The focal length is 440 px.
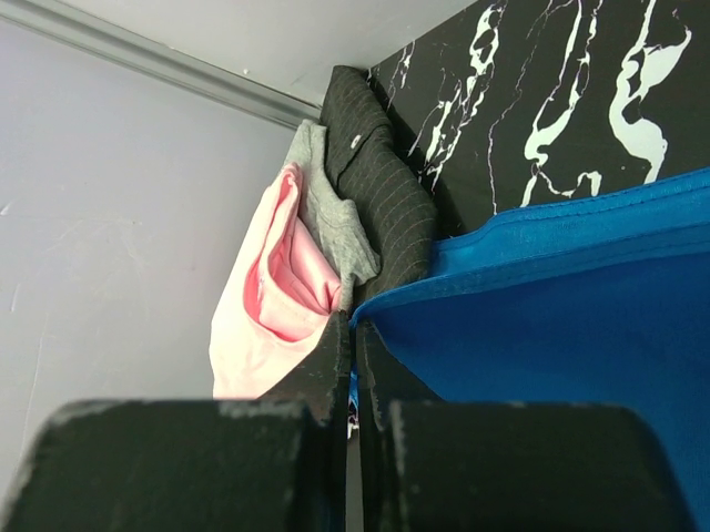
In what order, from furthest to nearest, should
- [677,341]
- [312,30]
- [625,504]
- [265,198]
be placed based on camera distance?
[265,198], [312,30], [677,341], [625,504]

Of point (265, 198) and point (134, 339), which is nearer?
point (265, 198)

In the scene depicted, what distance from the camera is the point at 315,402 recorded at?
76mm

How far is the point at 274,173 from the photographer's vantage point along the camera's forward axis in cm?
53.7

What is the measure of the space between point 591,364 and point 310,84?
0.426 metres

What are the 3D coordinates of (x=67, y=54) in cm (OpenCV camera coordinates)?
(-29.3, -21.6, 43.0)

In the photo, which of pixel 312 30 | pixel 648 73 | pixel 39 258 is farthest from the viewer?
pixel 39 258

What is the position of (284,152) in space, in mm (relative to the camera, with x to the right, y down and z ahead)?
(-93, -147, 539)

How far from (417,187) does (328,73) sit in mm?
242

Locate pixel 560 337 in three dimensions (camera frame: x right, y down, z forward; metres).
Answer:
(0.063, 0.021, 0.134)

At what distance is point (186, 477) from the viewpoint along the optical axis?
0.030 metres

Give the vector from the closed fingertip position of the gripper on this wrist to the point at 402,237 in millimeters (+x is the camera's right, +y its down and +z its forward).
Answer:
(25, -37, 88)

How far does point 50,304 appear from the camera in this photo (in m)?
0.455

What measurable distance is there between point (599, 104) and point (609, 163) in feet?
0.090

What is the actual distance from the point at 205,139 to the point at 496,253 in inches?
16.27

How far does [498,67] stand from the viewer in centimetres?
23.1

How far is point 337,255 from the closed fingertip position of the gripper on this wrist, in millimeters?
130

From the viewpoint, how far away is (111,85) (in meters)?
0.450

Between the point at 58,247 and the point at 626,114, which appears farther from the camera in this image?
the point at 58,247

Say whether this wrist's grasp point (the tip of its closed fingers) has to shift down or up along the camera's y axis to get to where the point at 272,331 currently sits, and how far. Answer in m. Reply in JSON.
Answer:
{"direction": "down", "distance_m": 0.025}

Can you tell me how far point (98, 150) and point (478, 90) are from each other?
403 millimetres

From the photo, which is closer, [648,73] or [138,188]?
[648,73]

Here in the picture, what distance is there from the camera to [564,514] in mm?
28

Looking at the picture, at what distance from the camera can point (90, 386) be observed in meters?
0.481

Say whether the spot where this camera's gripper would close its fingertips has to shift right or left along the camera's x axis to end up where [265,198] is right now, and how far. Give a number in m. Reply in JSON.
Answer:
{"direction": "left", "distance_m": 0.086}

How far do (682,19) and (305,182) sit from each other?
275 mm

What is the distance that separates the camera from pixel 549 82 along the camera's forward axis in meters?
0.196
